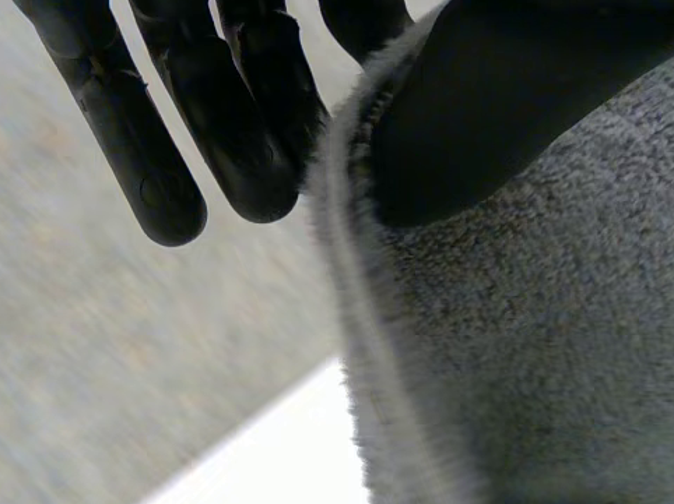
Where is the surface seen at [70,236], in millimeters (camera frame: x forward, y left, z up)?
(612, 301, 17)

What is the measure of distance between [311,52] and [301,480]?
50.0 centimetres

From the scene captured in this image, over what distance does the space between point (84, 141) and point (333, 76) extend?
31.3cm

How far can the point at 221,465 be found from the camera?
62.6 cm

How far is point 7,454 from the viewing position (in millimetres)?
604

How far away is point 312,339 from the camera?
2.308 ft

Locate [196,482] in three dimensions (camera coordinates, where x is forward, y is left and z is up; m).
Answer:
(0.624, 0.159, -0.260)

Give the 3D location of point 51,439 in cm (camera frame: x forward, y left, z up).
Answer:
(61.6, 32.2, -21.1)

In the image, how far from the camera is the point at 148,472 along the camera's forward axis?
2.134 feet

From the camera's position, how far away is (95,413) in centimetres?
62.9

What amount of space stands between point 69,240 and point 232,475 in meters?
0.317

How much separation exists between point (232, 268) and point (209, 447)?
21.7cm

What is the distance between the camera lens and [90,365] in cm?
62.5

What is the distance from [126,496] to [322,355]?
0.921ft

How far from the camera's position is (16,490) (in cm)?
60.9

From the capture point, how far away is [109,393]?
2.076 ft

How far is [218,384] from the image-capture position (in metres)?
0.670

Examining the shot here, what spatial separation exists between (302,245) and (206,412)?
235 millimetres
